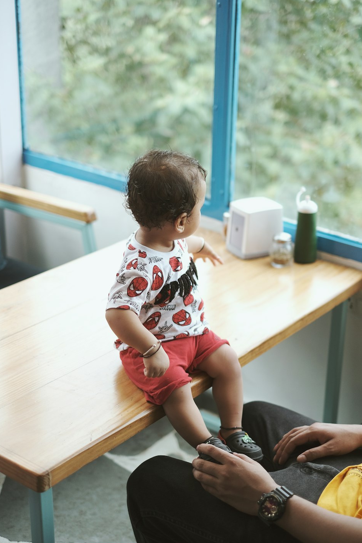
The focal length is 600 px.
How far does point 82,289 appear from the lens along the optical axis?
1.71 meters

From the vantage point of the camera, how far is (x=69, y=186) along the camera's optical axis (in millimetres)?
2559

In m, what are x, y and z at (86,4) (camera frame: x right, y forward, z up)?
(-0.37, 2.39, 1.05)

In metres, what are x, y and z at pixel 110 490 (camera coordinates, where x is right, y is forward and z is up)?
(-0.23, 1.93, -0.70)

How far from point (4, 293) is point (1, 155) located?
44.5 inches

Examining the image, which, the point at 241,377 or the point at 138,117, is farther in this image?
the point at 138,117

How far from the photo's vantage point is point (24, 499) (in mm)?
1875

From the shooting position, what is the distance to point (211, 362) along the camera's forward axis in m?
1.36

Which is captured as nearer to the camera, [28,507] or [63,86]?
[28,507]

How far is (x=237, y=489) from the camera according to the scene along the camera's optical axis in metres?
1.11

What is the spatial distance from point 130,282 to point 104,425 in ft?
0.95

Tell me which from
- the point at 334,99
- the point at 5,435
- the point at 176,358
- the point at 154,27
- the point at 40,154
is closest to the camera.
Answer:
the point at 5,435

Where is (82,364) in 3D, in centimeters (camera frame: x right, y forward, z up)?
(-22, 136, -21)

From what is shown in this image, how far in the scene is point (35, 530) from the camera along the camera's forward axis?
1.09m

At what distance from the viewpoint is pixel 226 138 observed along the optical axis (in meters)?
2.07

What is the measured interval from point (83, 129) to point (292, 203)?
1019mm

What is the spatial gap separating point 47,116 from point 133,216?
5.04 ft

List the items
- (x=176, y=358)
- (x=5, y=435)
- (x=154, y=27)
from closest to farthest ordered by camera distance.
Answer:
1. (x=5, y=435)
2. (x=176, y=358)
3. (x=154, y=27)

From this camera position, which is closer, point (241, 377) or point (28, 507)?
point (241, 377)

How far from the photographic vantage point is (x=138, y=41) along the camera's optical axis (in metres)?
2.30

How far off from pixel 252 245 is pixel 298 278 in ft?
0.61

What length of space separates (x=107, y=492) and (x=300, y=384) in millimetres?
760

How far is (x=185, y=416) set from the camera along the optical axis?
4.08 feet
